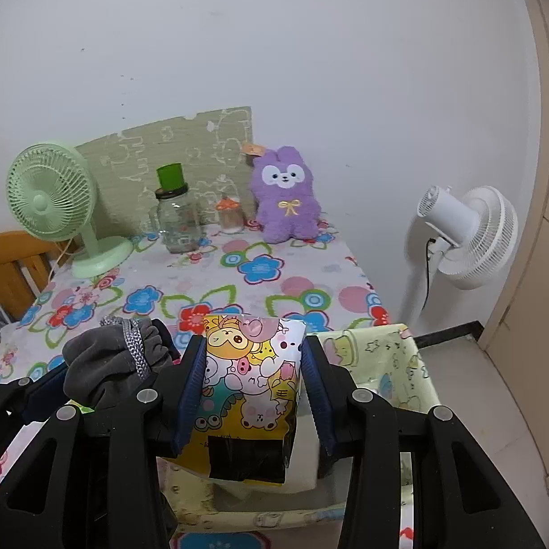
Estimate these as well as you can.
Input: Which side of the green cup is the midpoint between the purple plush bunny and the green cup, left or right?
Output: Right.
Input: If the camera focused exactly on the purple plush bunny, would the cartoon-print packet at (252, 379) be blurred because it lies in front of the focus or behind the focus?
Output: In front of the focus.
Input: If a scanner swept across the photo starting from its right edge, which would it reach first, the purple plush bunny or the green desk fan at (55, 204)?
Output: The purple plush bunny.
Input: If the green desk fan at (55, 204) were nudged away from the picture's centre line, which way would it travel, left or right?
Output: Left.
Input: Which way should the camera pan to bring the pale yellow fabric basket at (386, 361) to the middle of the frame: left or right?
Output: Right.
